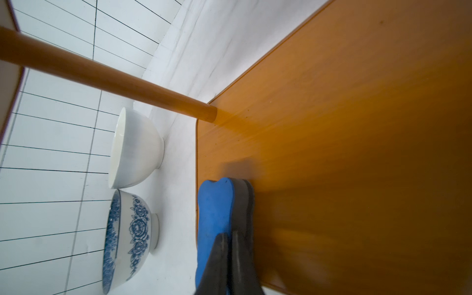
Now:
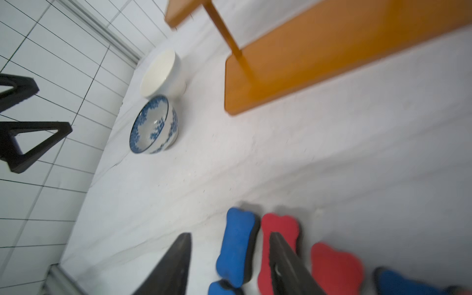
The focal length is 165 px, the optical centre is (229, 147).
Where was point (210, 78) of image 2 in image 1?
[184, 153]
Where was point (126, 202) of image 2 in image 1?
out of view
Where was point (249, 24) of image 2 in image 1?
[228, 45]
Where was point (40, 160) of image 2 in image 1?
[63, 232]
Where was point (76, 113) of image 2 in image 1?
[86, 172]
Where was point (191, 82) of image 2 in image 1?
[168, 148]
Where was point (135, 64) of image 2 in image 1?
hidden
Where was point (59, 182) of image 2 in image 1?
[86, 246]
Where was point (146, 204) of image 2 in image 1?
out of view
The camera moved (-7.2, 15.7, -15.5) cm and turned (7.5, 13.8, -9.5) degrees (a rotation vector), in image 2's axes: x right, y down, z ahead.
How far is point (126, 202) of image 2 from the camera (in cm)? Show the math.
Match in image 1: out of view, so can't triangulate
Depth by eye ≈ 37.2 cm
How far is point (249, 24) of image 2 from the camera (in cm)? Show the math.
Match in image 1: (228, 45)
Lens distortion: small, but non-square pixels can throw off triangulation
Depth by eye ≈ 34.2 cm
